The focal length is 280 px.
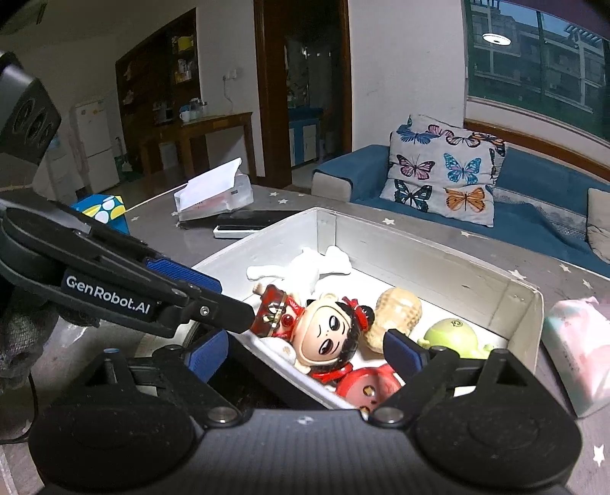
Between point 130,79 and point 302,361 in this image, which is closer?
point 302,361

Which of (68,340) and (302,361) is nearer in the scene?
(302,361)

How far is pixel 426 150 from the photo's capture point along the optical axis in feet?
4.433

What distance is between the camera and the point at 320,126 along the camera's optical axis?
335.0 cm

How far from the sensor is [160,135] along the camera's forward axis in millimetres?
1952

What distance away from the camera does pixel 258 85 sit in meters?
2.113

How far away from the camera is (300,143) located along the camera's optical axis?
3118 mm

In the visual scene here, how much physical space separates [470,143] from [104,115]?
4.527 m

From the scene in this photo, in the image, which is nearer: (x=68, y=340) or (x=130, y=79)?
(x=68, y=340)

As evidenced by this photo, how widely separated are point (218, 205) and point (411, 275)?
0.319 meters

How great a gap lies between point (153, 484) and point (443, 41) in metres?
2.092

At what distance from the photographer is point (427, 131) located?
1.382 metres

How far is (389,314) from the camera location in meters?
0.236

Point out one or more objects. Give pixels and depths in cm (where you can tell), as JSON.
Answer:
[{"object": "dark wooden doorway", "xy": [301, 87], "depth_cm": 334.9}, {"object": "white fridge", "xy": [93, 146], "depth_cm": 299.2}, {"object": "wide window", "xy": [541, 64]}, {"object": "wooden sideboard", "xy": [202, 133]}]

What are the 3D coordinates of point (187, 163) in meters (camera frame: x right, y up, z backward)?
(-0.894, 0.766, -1.948)

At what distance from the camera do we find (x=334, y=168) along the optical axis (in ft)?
4.183

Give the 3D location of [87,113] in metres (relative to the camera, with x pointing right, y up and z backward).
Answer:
(-3.102, 2.148, -2.715)

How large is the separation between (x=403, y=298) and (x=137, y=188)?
12.913 feet
